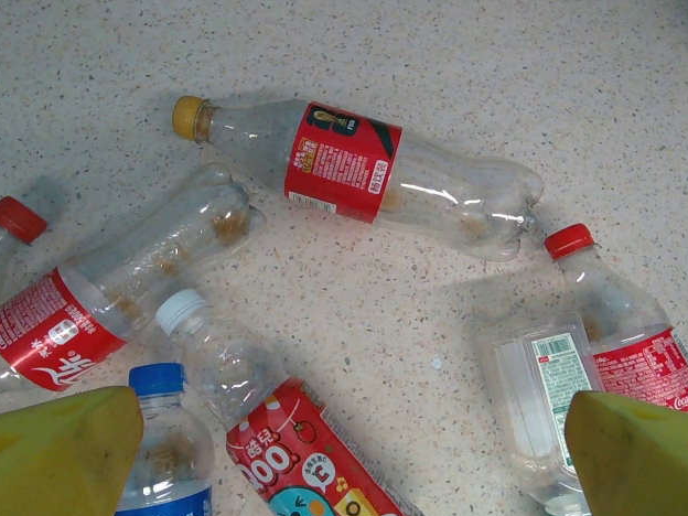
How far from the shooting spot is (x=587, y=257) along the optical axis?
292 mm

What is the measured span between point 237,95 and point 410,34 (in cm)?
16.7

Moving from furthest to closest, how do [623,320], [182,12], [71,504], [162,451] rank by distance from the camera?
[182,12]
[623,320]
[162,451]
[71,504]

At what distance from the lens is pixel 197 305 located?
10.48 inches

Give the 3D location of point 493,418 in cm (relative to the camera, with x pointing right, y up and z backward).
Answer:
(10.4, -11.2, -29.8)

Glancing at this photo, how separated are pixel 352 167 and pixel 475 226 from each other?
0.296 ft

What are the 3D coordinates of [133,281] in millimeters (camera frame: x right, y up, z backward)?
(-126, -14, -256)

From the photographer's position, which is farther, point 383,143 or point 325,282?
point 325,282

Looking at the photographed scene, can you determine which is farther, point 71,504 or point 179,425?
point 179,425

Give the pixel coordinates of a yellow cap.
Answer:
(187,118)

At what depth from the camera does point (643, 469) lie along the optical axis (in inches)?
2.77

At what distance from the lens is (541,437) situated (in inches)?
10.00

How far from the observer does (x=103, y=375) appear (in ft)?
0.93

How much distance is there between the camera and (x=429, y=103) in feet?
1.20

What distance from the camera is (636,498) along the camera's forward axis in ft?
0.24

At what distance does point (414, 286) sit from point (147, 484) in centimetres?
20.6

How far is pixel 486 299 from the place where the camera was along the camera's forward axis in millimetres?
321

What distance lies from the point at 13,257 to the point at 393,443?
0.28 m
